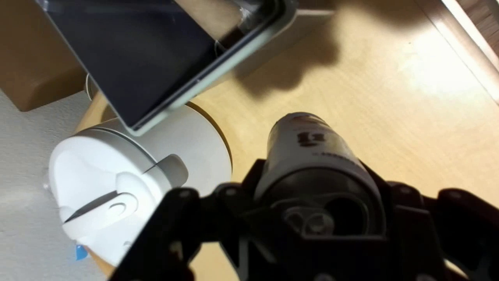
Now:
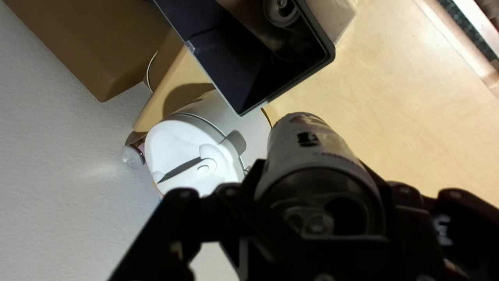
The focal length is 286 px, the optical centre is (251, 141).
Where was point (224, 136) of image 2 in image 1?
[154, 163]
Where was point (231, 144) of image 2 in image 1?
[162, 173]
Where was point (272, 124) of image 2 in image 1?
[232, 149]
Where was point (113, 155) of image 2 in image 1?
[31, 179]
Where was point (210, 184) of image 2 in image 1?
[125, 230]
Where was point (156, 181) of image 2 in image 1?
[63, 219]
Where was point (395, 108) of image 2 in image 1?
[384, 136]
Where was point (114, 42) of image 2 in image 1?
[45, 39]
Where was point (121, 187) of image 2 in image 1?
[36, 221]
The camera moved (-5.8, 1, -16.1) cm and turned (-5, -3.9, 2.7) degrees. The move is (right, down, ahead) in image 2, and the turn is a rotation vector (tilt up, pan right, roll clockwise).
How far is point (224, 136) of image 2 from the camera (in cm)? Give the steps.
In image 1: (154, 163)
Lens distortion: small
Without the rotation = (154, 163) rotated by (5, 3.9, -2.7) degrees = (176, 142)
Disparity in x = 176 - 224 = -48 px
Pixels from centre = 176 - 251 = -75 px
Depth = (focal length * move right - pixels from centre * move ahead) / disparity = (286 * (-5.8) - (-75) * (-16.1)) / (-48) = (-1658.8 - 1207.5) / (-48) = -2866.3 / (-48) = 59.7 cm
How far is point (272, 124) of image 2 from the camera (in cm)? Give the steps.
In image 1: (232, 149)
Lens distortion: small
Without the rotation = (232, 149) rotated by (5, 3.9, -2.7) degrees = (251, 124)
Disparity in x = 251 - 272 = -21 px
Pixels from centre = 251 - 251 = 0 px
Depth = (focal length * move right - pixels from centre * move ahead) / disparity = (286 * (-5.8) - 0 * (-16.1)) / (-21) = (-1658.8 - 0) / (-21) = -1658.8 / (-21) = 79.0 cm
